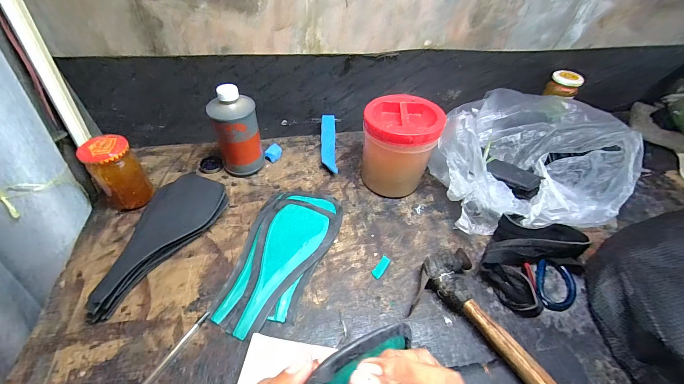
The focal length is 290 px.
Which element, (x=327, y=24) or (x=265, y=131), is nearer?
(x=327, y=24)

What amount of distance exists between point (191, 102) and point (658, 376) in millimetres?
806

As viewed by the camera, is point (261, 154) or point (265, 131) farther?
point (265, 131)

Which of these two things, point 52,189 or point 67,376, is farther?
point 52,189

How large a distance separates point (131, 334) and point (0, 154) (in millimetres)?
266

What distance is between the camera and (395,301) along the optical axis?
0.398m

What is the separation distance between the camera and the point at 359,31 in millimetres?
555

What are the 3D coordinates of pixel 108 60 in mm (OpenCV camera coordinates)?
(-409, -232, 517)

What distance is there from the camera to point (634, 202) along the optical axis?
1.727 ft

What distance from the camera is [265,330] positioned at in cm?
36.0

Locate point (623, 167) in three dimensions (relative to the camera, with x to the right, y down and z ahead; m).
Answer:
(0.465, -0.041, 0.488)

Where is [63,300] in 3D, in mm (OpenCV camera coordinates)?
(-350, 137, 371)

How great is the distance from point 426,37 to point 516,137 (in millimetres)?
262

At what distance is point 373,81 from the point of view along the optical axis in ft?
2.005

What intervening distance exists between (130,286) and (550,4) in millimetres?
849

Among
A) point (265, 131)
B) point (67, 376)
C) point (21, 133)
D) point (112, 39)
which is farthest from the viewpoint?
point (265, 131)

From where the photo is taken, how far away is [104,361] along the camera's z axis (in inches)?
12.98

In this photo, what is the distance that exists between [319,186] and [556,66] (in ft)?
1.924

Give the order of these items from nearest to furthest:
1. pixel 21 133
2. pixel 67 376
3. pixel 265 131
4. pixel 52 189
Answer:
pixel 67 376, pixel 21 133, pixel 52 189, pixel 265 131

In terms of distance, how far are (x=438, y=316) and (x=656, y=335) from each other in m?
0.232

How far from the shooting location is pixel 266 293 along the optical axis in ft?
1.267

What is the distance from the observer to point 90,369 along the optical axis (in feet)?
1.063

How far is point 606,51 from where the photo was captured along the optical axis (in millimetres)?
636
